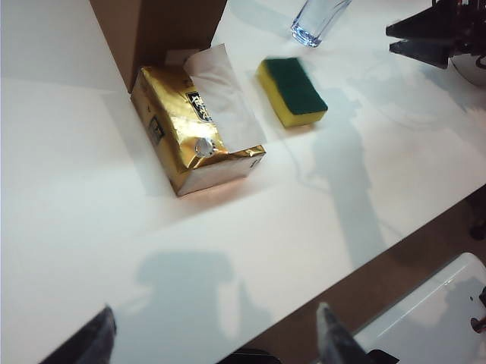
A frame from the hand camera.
[request] To crop this photo so the sponge is cut out but the tissue pack stays in, which side should be trimmed: right or left?
[reply] Right
[request] A horizontal scan of the image sees the sponge before the tissue pack. At which edge, right or left, does the scan finish?
[reply] Left
[request] With y measured upward from the image's bottom edge, is the y of the tissue pack less than the y of the sponge?
[reply] Yes
